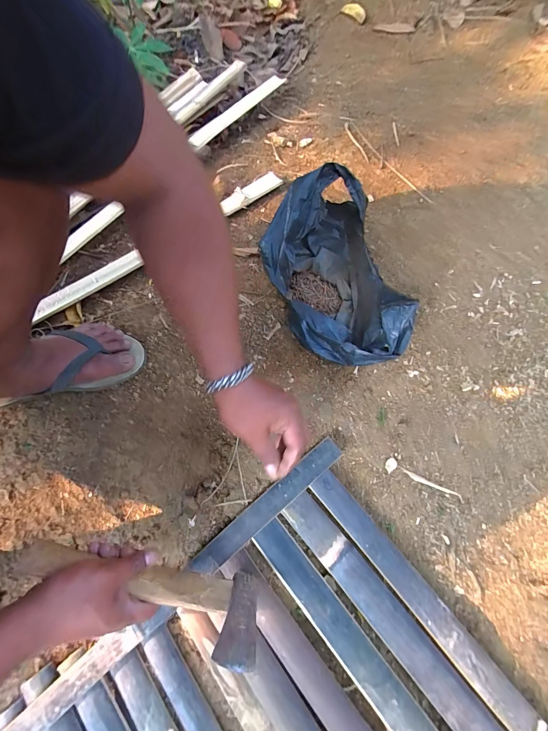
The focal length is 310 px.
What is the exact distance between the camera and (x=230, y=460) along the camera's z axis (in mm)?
469

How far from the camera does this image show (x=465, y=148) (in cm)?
67.2

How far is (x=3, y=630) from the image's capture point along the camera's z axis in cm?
26.8

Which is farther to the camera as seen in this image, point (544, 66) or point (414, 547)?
point (544, 66)

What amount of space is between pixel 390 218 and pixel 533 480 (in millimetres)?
508

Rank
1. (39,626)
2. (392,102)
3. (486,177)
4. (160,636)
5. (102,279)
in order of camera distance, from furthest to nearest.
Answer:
1. (392,102)
2. (486,177)
3. (102,279)
4. (160,636)
5. (39,626)

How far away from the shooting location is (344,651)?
1.249ft

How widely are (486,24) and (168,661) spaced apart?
1.552 metres

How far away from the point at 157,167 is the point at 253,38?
3.570ft

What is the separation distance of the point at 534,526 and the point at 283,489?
1.195 feet

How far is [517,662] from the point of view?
401 millimetres

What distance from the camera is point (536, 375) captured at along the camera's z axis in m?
0.520

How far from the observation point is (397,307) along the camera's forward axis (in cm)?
44.0

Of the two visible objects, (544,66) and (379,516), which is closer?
(379,516)

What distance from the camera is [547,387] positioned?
20.29 inches

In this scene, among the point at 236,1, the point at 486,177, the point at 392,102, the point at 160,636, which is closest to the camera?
the point at 160,636

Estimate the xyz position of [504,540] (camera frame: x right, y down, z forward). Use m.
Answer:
(0.325, 0.246, 0.448)

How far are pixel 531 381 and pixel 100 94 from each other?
647 millimetres

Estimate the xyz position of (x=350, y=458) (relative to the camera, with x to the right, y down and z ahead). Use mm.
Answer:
(115, 141, 478)

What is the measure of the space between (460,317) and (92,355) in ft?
2.047

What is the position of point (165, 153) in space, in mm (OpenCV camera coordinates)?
(-79, -153, 223)

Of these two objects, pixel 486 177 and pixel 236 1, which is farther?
pixel 236 1

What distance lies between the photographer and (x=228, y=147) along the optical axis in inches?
28.91
